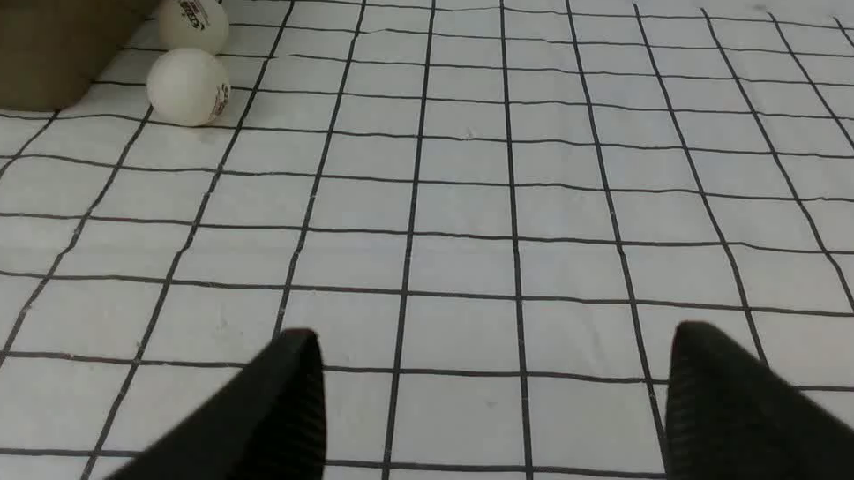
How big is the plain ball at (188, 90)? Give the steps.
Real size ≈ 4.0 cm
Endpoints: (188, 48), (188, 125)
Size in the image = 125 - 48 = 77 px
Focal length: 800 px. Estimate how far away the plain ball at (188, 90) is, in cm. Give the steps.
Depth = focal length · real size / size in the image = 800 · 4.0 / 77 = 41.6 cm
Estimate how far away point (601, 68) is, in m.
0.514
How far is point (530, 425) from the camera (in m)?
0.293
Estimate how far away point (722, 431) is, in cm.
9.7
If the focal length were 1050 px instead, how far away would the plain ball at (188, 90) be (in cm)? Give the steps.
Depth = focal length · real size / size in the image = 1050 · 4.0 / 77 = 54.5 cm
